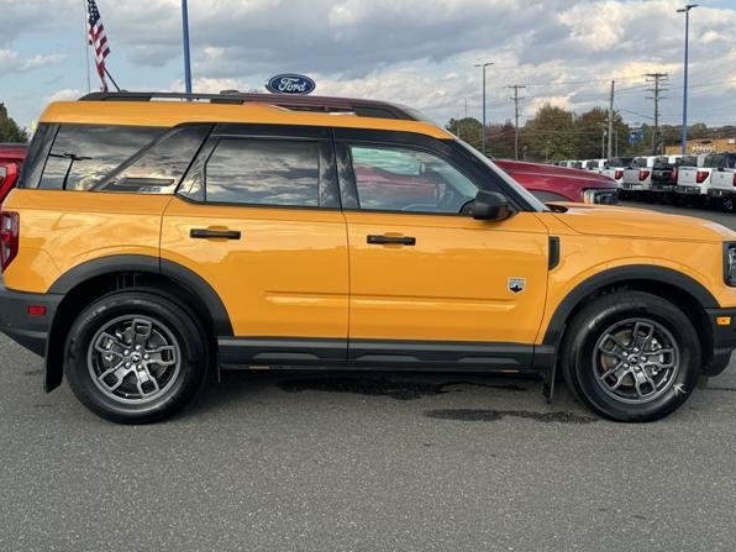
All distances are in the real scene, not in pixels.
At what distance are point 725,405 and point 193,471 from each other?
11.4 feet

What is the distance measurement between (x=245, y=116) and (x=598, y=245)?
89.1 inches

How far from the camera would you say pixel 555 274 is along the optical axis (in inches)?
167

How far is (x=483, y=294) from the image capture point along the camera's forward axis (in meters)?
4.22

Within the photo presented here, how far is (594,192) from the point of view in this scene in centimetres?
848

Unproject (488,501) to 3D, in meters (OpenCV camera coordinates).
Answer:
(0.57, 1.07, 3.40)

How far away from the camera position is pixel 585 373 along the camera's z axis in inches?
172

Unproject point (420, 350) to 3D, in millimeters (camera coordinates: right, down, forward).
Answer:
(312, 440, 4278)

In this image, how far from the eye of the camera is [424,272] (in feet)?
13.7

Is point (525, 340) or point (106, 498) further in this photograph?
point (525, 340)

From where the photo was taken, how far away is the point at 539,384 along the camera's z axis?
5.20m

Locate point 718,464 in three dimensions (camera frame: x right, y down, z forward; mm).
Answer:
(1882, 1016, 3851)

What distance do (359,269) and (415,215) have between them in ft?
1.51

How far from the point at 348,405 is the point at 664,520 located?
2.10 m

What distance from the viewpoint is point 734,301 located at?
173 inches

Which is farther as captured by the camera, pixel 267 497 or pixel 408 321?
pixel 408 321

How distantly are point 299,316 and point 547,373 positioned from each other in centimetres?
158

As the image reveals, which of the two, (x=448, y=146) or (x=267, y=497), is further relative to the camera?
(x=448, y=146)

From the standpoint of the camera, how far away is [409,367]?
14.3 ft

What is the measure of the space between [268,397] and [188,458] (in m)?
1.05

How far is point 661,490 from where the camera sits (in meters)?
3.54
